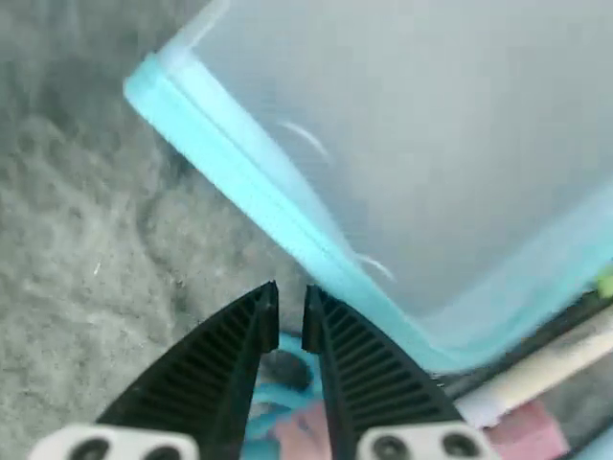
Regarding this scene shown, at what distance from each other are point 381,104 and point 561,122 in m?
0.058

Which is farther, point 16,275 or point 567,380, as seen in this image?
point 567,380

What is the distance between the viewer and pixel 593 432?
0.173 m

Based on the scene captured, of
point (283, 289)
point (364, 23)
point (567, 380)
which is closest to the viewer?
point (364, 23)

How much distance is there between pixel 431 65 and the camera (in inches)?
5.00

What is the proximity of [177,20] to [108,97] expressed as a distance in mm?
29

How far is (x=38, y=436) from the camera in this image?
152 mm

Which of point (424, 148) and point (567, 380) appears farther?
point (567, 380)

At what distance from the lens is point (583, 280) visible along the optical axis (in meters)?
0.128

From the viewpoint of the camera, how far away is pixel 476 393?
16.2 cm

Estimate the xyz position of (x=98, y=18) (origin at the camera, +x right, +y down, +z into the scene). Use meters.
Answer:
(-0.058, -0.057, 0.115)

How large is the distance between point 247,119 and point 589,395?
16.4 cm

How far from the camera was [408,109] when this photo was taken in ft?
0.426

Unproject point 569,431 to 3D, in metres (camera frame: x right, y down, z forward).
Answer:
(0.101, 0.080, 0.171)

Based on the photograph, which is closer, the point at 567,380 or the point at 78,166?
the point at 78,166

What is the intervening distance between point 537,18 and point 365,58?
52mm

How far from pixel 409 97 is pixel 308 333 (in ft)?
0.247

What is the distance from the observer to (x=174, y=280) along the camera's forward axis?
0.458 ft

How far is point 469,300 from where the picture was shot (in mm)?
147

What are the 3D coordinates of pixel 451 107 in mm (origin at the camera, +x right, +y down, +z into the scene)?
(41, -37, 131)

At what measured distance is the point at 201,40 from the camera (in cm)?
12.0

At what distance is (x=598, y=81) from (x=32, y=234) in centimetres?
17.9

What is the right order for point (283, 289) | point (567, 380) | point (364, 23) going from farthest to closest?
point (567, 380), point (283, 289), point (364, 23)
